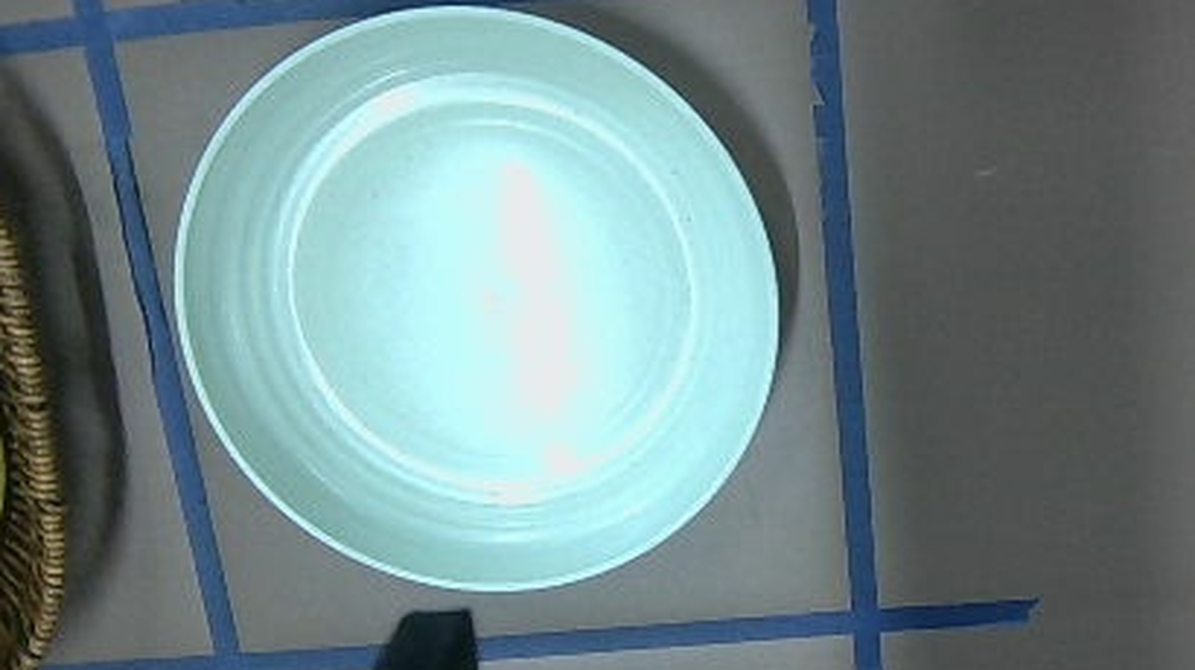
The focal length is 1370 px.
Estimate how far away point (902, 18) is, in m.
0.440
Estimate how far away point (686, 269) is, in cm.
45.5
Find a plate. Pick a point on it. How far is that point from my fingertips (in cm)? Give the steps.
Where the fingertips would meet: pixel (885, 640), depth ≈ 15.9 cm
Plate: pixel (476, 278), depth ≈ 46.1 cm
Forward = object depth - fingertip depth = 46.1 - 15.9 = 30.2 cm
Right of the fingertips ≈ -11.6 cm
Down from the fingertips ≈ -4.9 cm
Total distance = sqrt(forward^2 + right^2 + down^2) = sqrt(30.2^2 + (-11.6)^2 + (-4.9)^2) = 32.7 cm
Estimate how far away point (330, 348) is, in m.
0.468
